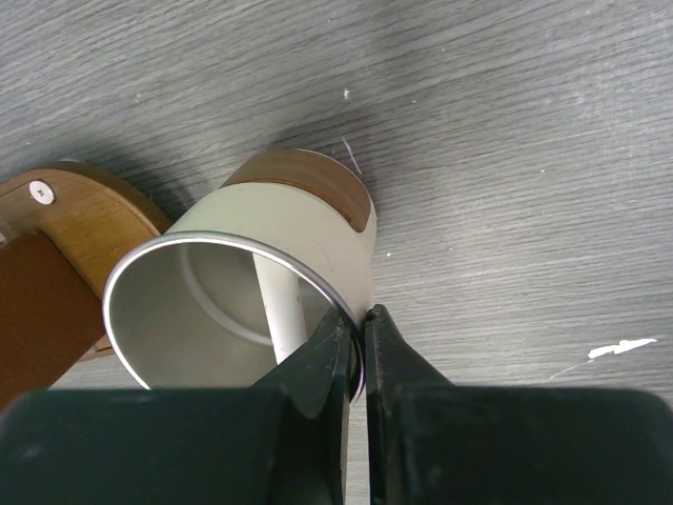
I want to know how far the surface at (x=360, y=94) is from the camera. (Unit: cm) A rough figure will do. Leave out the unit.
18
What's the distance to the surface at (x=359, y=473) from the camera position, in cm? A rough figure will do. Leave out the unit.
30
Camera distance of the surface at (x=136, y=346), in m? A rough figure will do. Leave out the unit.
0.14
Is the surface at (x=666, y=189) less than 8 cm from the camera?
No.
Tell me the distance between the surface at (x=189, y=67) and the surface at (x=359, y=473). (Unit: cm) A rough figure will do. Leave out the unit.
26
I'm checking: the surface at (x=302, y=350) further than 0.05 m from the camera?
Yes.
